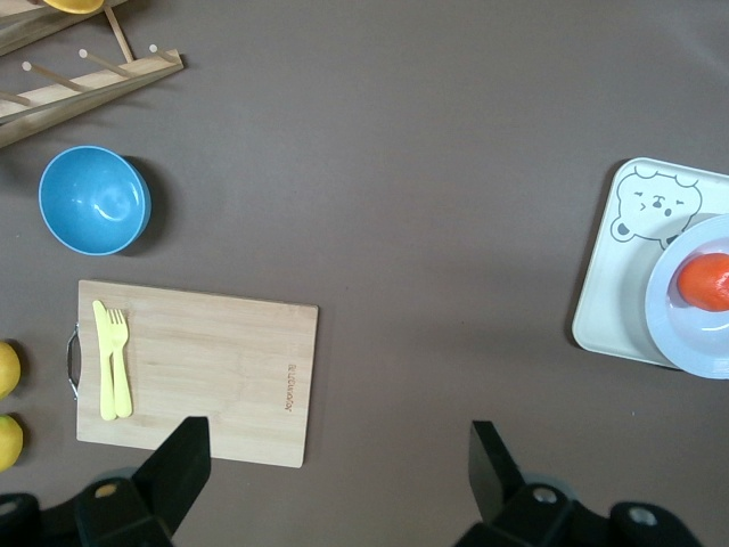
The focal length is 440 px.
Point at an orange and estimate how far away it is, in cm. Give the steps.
Position in the image: (709, 282)
Endpoints: (702, 254), (702, 309)
Span in the image = 309 - 254 = 55 px
True span ≈ 7.0 cm
Depth = focal length · true span / span in the image = 440 · 7.0 / 55 = 56.0 cm
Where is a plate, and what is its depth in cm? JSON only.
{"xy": [684, 342], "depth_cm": 60.5}
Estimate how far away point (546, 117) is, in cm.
57.2
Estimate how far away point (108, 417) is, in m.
0.622
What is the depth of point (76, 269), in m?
0.609
